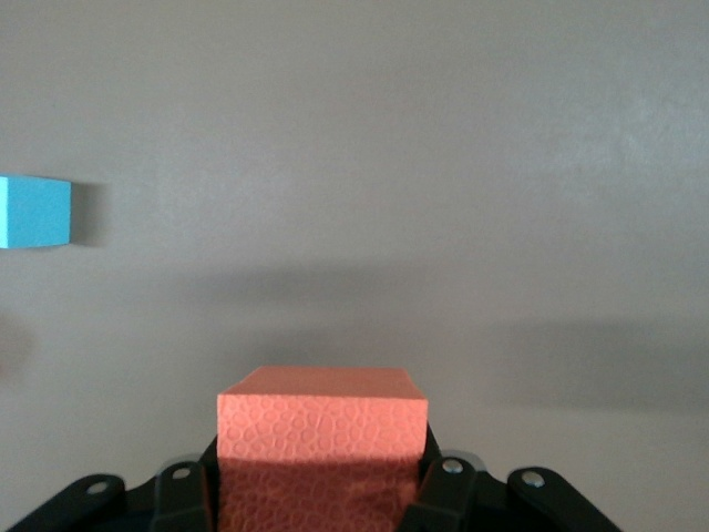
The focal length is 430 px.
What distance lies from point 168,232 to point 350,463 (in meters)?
0.327

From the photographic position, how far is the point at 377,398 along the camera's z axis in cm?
11.9

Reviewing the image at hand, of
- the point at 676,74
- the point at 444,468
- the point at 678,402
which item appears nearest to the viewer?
the point at 444,468

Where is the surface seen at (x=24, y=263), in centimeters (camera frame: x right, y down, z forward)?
(-33.5, -0.5, 42.7)

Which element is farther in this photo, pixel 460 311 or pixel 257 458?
pixel 460 311

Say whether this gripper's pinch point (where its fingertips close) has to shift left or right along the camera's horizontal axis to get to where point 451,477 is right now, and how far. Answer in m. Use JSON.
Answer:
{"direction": "right", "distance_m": 0.035}

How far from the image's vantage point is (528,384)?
0.327m

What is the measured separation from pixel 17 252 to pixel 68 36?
0.215m

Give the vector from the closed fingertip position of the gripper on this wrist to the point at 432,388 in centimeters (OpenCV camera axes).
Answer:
(7.2, 3.8, 18.2)

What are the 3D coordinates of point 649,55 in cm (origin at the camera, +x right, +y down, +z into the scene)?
(19.4, -14.0, 28.1)

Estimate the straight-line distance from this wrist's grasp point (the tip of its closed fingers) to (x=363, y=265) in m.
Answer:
0.193

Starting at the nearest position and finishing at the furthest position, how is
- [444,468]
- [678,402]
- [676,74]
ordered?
[444,468]
[676,74]
[678,402]

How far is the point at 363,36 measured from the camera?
0.323 meters

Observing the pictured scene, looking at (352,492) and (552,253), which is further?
(552,253)

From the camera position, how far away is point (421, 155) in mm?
325

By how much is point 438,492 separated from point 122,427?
428 millimetres

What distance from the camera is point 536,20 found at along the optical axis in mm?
294

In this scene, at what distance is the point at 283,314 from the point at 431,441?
25.5cm

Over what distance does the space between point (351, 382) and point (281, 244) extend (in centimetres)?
23.4

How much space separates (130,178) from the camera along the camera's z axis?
15.22 inches

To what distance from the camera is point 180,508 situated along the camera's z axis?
94mm

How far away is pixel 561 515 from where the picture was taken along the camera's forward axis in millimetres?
92

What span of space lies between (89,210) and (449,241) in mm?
333

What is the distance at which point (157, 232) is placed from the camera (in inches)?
15.25

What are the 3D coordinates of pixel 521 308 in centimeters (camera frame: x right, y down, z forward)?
(12.3, 3.1, 32.2)

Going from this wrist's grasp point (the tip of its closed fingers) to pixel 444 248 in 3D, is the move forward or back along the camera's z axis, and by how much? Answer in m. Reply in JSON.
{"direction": "forward", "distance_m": 0.166}
